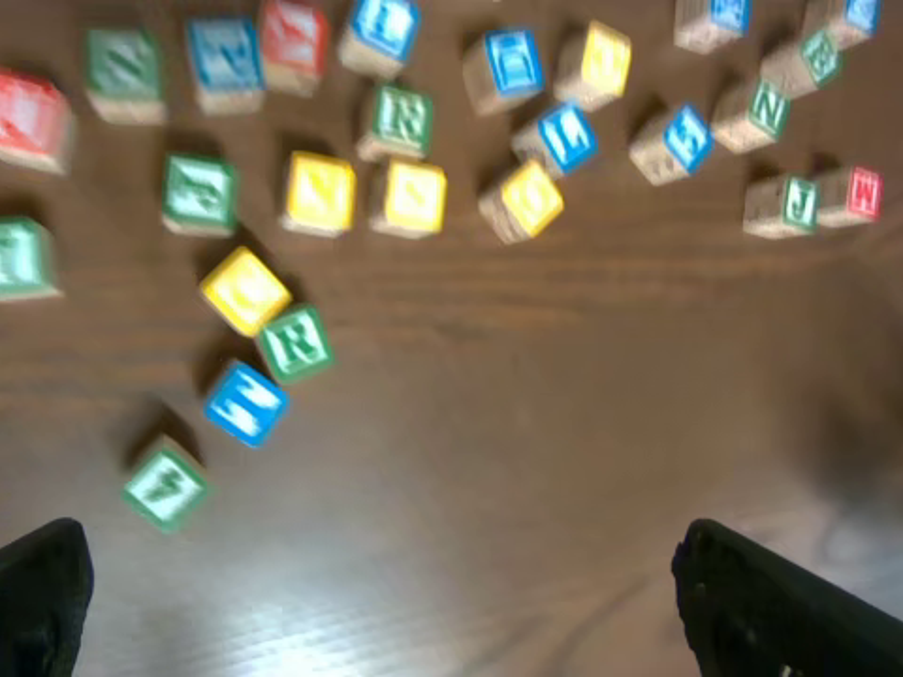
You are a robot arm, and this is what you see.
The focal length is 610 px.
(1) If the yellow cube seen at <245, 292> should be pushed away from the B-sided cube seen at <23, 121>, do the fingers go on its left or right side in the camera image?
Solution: left
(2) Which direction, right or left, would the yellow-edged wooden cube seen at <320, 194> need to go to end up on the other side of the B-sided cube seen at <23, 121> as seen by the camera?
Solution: left
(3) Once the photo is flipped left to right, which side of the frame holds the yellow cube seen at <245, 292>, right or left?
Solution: right
